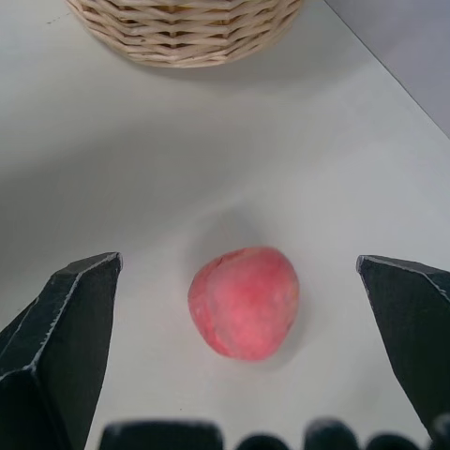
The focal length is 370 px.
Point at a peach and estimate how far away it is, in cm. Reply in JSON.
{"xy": [243, 295], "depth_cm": 17.5}
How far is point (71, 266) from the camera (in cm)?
8.2
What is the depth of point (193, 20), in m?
0.222
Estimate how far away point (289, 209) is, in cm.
25.1
